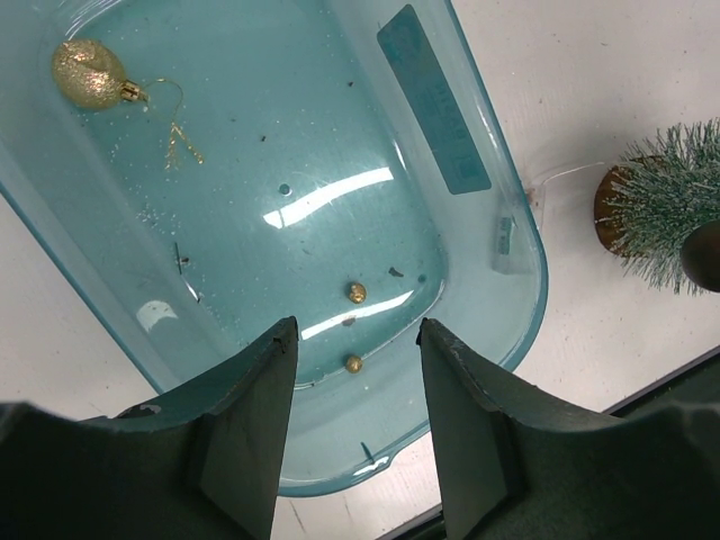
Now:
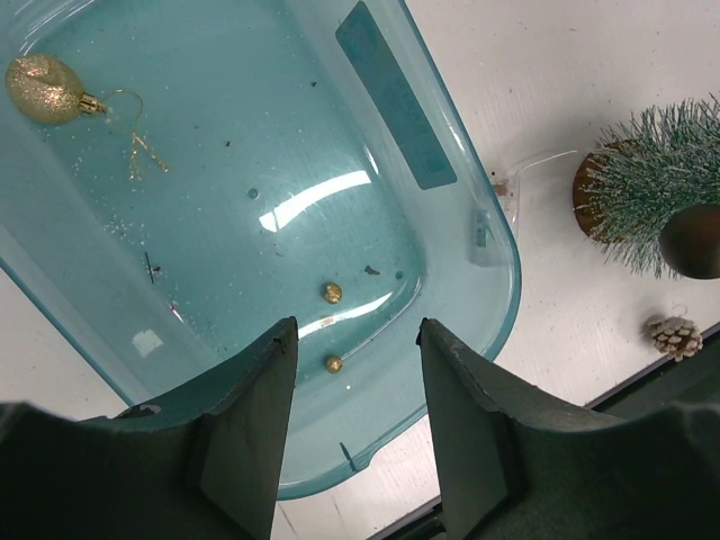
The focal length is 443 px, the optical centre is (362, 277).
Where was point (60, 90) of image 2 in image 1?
[105, 76]
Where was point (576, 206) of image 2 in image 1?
[598, 219]
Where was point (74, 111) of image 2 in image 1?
[116, 98]
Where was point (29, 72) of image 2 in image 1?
[76, 57]
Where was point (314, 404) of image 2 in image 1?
[331, 403]
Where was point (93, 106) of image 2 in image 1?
[136, 94]
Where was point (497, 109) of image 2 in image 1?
[526, 119]
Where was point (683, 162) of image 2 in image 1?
[707, 179]
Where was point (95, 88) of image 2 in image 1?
[137, 76]
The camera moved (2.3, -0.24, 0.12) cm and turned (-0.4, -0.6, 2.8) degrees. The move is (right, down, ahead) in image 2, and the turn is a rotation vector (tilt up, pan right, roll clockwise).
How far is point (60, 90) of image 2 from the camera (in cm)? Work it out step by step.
Same point in image 1: (105, 76)
Lens distortion: small
With the camera's turn undone = (105, 76) rotated by (0.4, 0.6, -2.8) degrees = (101, 86)
Disparity in x = 101 - 60 = 41 px
Pixels from centre = 101 - 362 = -261 px
Depth = (focal length × move right - pixels from centre × move ahead) / disparity = (443 × 2.3 - (-261) × 0.12) / 41 = (1018.9 - (-31.32)) / 41 = 1050.22 / 41 = 25.6 cm
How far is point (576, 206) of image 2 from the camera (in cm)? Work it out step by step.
Same point in image 1: (598, 219)
Lens distortion: small
With the camera's turn undone = (598, 219) rotated by (0.4, 0.6, -2.8) degrees = (601, 204)
Disparity in x = 601 - 576 = 25 px
Pixels from centre = 601 - 362 = 239 px
Depth = (focal length × move right - pixels from centre × move ahead) / disparity = (443 × 2.3 - 239 × 0.12) / 25 = (1018.9 - 28.68) / 25 = 990.22 / 25 = 39.6 cm
